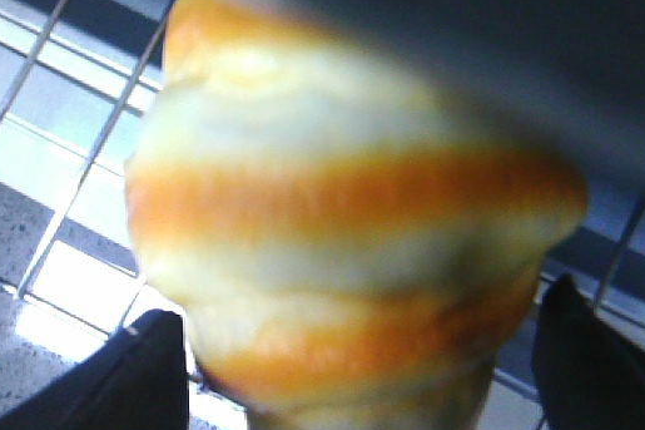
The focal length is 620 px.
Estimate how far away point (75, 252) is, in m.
0.209
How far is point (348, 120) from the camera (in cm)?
8.6
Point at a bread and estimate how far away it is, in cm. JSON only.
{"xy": [347, 231], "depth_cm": 8.5}
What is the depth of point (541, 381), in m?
0.100
